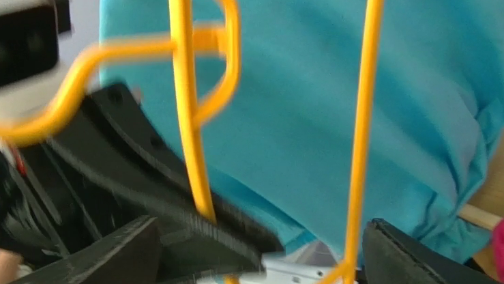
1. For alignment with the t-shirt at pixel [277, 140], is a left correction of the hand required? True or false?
False
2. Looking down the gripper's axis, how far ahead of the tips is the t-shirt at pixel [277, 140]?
180 millimetres
